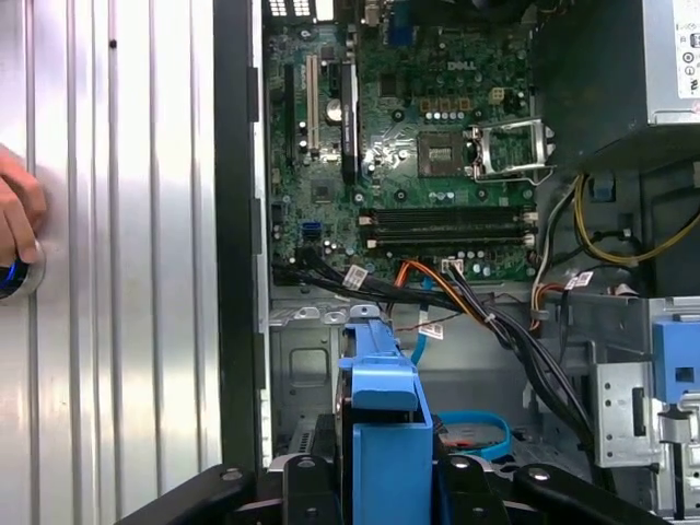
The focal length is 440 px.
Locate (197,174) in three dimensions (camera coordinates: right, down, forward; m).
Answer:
(-0.146, -0.091, 0.418)

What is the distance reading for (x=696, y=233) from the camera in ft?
1.122

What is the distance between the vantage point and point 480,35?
404 millimetres

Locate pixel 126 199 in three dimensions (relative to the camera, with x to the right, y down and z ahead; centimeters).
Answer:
(-21.5, -6.7, 41.7)

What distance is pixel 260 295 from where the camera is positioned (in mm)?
246

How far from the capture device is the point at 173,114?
0.420 metres

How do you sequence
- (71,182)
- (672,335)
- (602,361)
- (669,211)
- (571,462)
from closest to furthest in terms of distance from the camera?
1. (672,335)
2. (602,361)
3. (571,462)
4. (669,211)
5. (71,182)

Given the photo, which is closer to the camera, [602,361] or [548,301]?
[602,361]

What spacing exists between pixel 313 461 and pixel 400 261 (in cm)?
27.5

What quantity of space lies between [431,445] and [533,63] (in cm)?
40.6

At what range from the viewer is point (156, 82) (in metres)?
0.421

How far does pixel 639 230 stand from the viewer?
0.411 metres

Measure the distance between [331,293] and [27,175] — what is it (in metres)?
0.305

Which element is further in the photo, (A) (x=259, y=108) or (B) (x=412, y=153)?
(B) (x=412, y=153)

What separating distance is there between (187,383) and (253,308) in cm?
21.6

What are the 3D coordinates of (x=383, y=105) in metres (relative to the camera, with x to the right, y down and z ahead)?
(0.033, -0.153, 0.404)

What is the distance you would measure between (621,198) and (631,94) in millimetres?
168

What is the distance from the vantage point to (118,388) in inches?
16.18

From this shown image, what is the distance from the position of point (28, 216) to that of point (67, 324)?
10.7cm

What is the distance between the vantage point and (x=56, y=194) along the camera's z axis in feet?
1.369

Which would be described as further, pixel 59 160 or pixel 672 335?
pixel 59 160

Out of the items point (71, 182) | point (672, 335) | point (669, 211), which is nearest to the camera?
point (672, 335)

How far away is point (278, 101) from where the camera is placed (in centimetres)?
39.9
